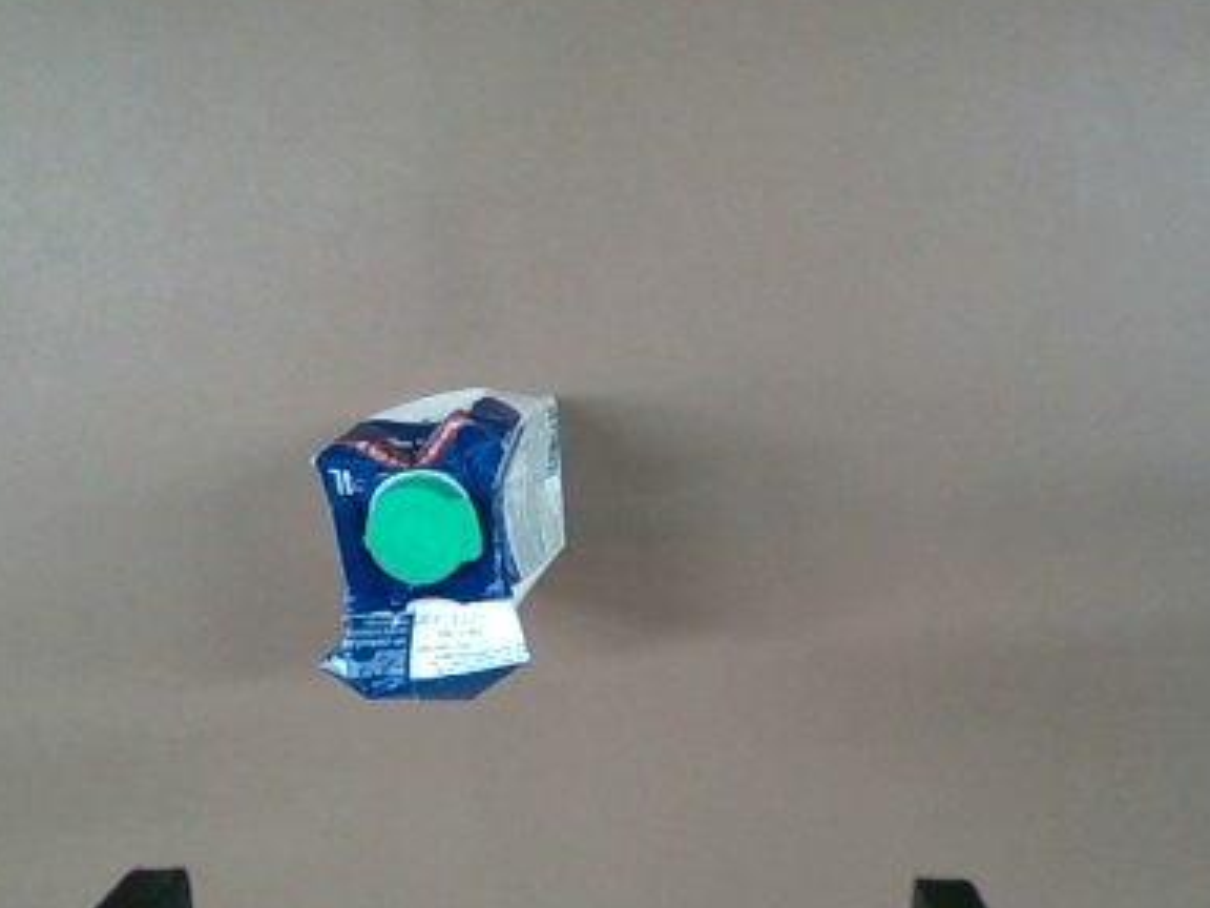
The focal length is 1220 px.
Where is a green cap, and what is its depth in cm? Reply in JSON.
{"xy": [423, 531], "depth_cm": 36.1}
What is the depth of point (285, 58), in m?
0.53
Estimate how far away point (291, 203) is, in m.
0.54
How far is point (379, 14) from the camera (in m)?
0.53
